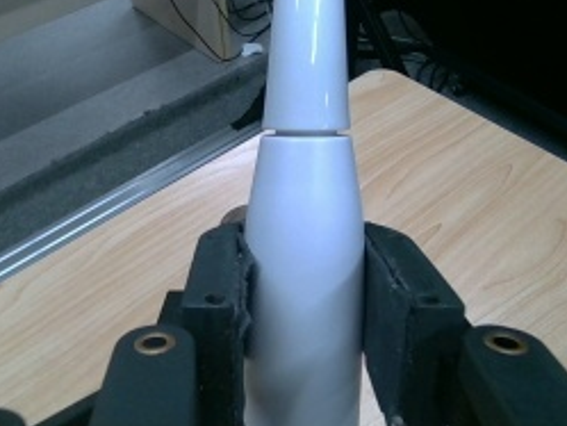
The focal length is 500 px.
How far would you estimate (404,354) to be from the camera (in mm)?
77

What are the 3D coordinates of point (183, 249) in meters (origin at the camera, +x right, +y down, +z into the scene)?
(-0.079, 0.029, 0.383)

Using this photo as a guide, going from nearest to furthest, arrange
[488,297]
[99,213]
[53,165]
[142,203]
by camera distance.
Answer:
[488,297] < [142,203] < [99,213] < [53,165]

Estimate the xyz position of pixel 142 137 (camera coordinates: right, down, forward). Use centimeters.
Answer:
(-40.8, -21.6, 141.3)

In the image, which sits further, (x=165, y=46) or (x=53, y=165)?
(x=165, y=46)

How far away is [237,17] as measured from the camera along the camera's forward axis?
177.7 cm

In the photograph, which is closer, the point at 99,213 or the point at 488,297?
the point at 488,297

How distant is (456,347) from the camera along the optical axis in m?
0.076

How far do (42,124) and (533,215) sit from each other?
143.6 cm

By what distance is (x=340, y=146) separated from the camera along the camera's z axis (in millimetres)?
93

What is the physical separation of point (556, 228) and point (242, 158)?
26.1 cm

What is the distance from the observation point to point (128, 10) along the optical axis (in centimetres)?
190.3

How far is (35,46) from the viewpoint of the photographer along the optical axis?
175.3 cm

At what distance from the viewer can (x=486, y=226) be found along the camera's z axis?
393 mm

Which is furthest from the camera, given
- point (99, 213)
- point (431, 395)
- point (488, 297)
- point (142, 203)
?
point (99, 213)

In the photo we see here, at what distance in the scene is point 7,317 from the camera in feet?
1.129

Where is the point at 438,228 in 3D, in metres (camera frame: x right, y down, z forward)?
(0.119, 0.013, 0.392)

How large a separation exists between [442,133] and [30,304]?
379 mm

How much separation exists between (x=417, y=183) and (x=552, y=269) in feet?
0.394

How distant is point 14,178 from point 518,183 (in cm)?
128.7

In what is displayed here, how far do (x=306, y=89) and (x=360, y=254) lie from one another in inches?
1.27

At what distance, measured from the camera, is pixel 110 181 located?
1.304m

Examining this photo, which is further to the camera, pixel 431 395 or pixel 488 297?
pixel 488 297
